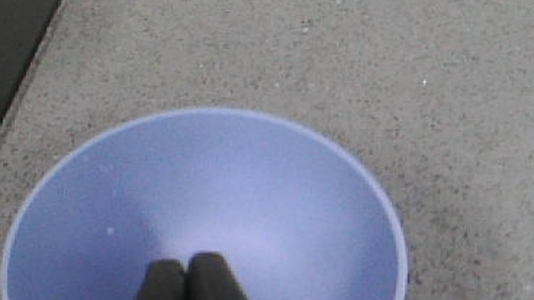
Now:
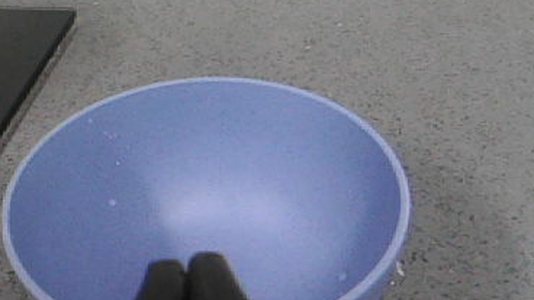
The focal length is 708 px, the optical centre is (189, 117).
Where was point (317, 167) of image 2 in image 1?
[315, 198]
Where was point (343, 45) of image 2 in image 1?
[341, 26]
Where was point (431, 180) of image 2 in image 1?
[427, 190]
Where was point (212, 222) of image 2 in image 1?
[210, 243]
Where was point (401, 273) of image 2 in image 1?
hidden
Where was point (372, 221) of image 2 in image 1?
[369, 267]
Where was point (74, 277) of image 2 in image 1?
out of view
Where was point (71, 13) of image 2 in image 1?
out of view
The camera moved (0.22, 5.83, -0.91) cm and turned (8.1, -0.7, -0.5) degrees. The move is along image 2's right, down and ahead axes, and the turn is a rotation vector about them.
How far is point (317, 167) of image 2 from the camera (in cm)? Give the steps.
In image 1: (315, 198)
Lens distortion: small
Corrected for the turn = (315, 198) rotated by (-8.1, 0.7, 0.5) degrees = (326, 303)
Parallax in y = 303 - 167 = 136 px
Pixels from centre = 303 - 117 = 186 px
Depth = (focal length * move down - pixels from centre * move ahead) / parallax = (708 * 5.83 - 186 * (-0.91)) / 136 = (4127.64 - (-169.26)) / 136 = 4296.9 / 136 = 31.6 cm
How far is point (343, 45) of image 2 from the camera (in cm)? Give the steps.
In image 1: (341, 26)
Lens distortion: small
Corrected for the turn = (341, 26) rotated by (-8.1, 0.7, 0.5) degrees = (349, 128)
Parallax in y = 128 - 45 = 83 px
Pixels from centre = 128 - 117 = 11 px
Depth = (focal length * move down - pixels from centre * move ahead) / parallax = (708 * 5.83 - 11 * (-0.91)) / 83 = (4127.64 - (-10.01)) / 83 = 4137.65 / 83 = 49.9 cm
